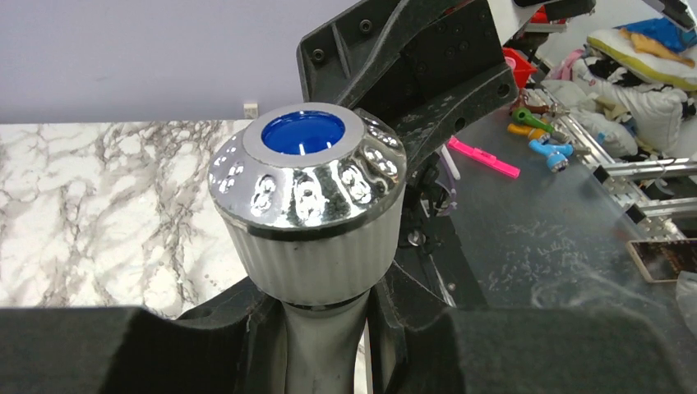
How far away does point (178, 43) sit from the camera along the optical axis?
66.4 centimetres

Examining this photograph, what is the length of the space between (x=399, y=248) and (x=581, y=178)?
46.9 cm

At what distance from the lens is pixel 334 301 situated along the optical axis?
0.232 feet

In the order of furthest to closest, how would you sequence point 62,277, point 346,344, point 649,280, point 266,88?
point 266,88, point 649,280, point 62,277, point 346,344

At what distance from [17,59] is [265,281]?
845 millimetres

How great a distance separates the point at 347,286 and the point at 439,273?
1.737 feet

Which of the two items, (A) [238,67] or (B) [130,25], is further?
(A) [238,67]

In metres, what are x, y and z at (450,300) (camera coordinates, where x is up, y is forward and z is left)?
(-0.151, 0.541, -0.151)

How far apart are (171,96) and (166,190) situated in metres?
0.24

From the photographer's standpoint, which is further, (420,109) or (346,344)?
(420,109)

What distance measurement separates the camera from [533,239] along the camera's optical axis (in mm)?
640

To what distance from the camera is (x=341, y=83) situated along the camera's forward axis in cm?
17.9

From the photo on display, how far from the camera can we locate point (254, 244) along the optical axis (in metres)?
0.06

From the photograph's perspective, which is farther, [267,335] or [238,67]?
[238,67]

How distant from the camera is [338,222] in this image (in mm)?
56

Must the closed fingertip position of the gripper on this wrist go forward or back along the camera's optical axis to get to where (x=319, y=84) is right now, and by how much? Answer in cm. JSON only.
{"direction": "forward", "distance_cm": 3.5}

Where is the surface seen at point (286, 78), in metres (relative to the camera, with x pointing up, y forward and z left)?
(0.265, 0.768, 0.142)

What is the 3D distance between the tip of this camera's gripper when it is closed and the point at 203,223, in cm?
49.3

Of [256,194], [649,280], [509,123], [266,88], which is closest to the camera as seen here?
[256,194]

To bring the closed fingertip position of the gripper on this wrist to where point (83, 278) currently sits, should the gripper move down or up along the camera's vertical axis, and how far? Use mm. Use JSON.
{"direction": "down", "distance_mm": 91}

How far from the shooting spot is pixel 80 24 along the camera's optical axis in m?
0.61

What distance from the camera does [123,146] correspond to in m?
0.67

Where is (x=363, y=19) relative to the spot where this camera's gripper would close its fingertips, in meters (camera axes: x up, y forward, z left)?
(0.115, 0.039, -0.013)

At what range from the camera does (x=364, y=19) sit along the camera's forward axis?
18.8 centimetres

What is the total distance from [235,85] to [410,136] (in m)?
0.66

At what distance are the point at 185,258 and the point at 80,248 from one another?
0.15m

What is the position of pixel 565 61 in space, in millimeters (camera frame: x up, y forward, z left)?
(869, 2201, -1331)
